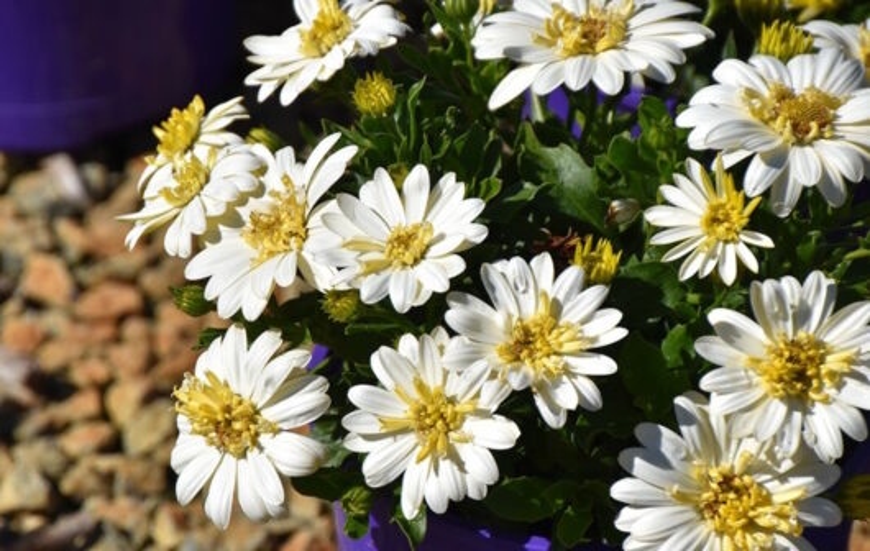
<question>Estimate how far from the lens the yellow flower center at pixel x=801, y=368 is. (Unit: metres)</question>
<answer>0.472 m</answer>
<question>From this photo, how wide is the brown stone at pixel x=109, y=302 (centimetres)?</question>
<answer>1.5 cm</answer>
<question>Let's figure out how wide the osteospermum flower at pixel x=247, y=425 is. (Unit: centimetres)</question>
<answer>4.7 cm</answer>
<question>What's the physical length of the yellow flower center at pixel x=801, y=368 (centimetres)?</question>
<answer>2.3 cm</answer>
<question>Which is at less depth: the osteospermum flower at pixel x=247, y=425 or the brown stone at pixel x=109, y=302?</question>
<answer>the osteospermum flower</answer>
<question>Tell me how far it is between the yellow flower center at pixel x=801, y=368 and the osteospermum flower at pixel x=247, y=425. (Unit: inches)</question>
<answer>5.1 in</answer>
